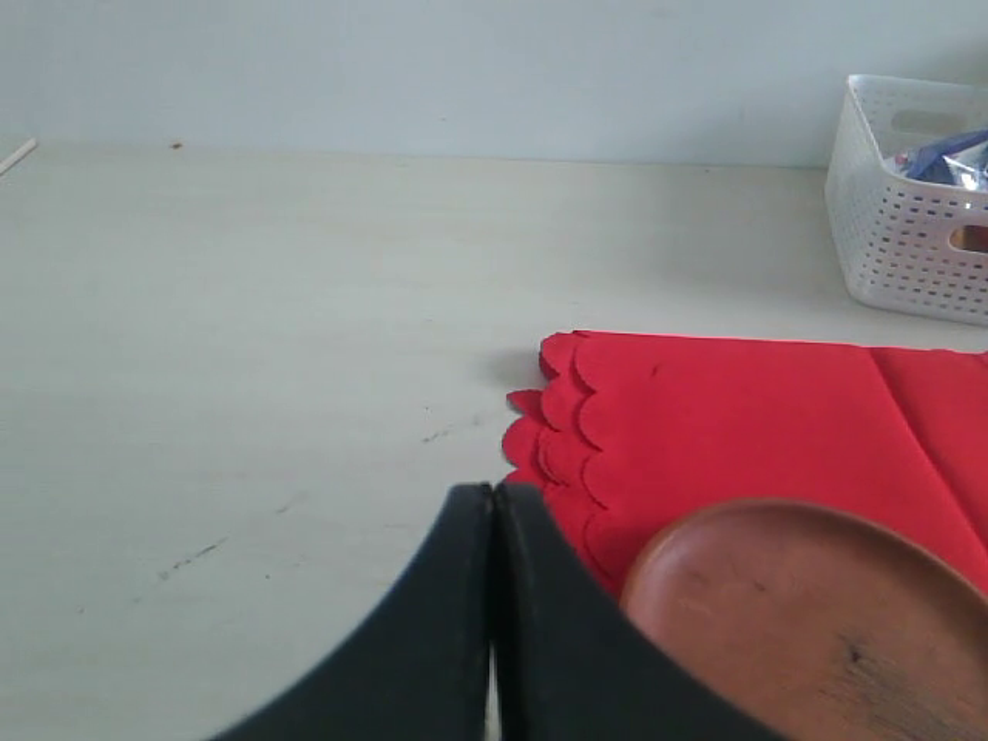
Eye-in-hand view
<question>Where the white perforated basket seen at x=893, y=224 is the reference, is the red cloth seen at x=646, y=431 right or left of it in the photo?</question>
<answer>Left.</answer>
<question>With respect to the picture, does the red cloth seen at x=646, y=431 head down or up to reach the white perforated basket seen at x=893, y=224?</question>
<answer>Up.</answer>
